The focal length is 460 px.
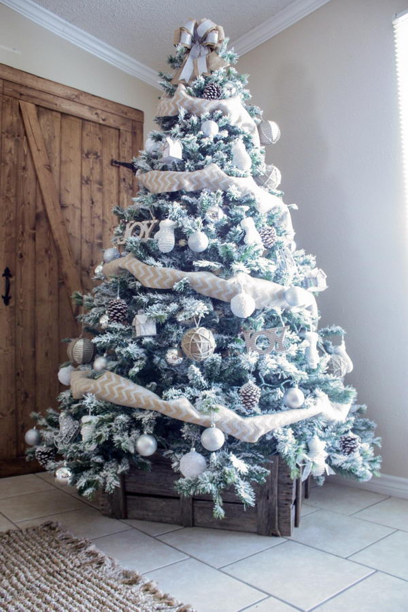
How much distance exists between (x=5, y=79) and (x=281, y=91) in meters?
1.43

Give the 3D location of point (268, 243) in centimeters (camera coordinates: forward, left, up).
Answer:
(173, -24, 24)

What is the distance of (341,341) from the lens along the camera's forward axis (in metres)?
2.13

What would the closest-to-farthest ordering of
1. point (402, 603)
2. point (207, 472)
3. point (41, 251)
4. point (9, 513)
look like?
point (402, 603) → point (207, 472) → point (9, 513) → point (41, 251)

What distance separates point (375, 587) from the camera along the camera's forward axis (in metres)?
1.22

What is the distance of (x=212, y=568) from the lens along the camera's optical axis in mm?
1325

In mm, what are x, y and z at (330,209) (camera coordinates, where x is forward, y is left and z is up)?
(2246, -618, 472)

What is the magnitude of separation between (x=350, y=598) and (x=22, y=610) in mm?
809

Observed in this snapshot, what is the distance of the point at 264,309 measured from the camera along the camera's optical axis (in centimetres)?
165

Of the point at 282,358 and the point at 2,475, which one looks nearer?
the point at 282,358

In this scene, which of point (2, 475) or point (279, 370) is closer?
point (279, 370)

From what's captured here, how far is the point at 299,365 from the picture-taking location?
66.3 inches

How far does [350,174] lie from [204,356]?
1.24 m

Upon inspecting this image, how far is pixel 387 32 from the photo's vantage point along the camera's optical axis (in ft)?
6.65

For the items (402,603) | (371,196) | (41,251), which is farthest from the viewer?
(41,251)

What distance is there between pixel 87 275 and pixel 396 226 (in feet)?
5.41

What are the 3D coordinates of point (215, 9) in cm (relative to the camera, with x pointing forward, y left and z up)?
(247, -6, 159)

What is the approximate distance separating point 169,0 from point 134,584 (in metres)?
2.59

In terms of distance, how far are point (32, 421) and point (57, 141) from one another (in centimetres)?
152

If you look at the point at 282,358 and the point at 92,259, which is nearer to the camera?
the point at 282,358

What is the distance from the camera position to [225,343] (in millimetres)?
1608

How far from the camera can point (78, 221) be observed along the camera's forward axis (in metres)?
2.62

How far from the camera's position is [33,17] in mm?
2439
